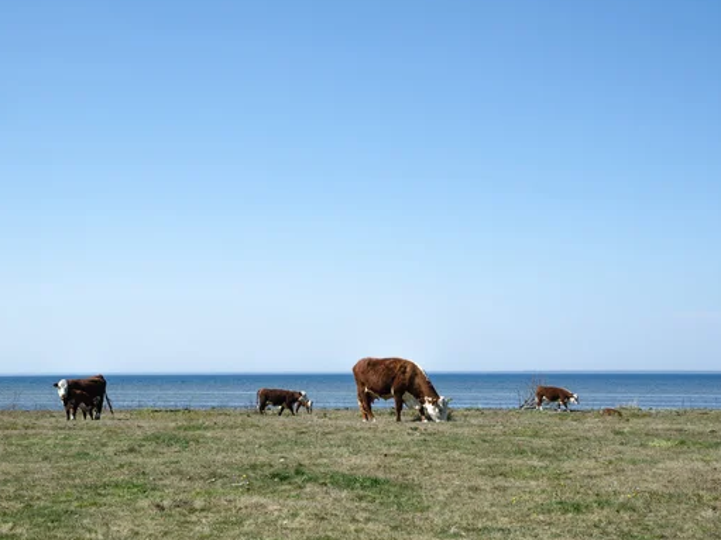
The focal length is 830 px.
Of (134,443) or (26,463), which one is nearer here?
(26,463)

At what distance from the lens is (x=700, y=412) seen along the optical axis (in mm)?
43187

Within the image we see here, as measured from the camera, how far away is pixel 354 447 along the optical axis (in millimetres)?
24020

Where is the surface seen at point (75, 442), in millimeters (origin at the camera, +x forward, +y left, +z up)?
(25375, 8613, -5210)

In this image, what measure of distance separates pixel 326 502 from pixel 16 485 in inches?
265

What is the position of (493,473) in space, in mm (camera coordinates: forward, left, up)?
(19498, -3106, -4762)

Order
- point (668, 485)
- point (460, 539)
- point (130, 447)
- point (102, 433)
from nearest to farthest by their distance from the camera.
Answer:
point (460, 539)
point (668, 485)
point (130, 447)
point (102, 433)

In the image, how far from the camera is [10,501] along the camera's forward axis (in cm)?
1588

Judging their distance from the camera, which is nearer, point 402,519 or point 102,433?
point 402,519

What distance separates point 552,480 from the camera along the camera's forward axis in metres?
18.6

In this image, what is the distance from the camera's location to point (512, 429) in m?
30.3

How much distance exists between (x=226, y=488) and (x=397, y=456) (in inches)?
234

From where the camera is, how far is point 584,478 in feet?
61.2

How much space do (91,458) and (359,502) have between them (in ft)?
29.3

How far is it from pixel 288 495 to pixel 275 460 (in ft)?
15.4

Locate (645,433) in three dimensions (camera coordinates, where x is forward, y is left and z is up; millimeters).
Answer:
(28734, -9864, -5672)

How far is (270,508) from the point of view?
15.3m

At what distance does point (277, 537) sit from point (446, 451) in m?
10.5

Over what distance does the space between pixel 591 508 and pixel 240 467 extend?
8553mm

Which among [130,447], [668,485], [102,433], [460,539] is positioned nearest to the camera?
[460,539]

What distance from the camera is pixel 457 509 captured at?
1535 centimetres

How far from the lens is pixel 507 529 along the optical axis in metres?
13.9
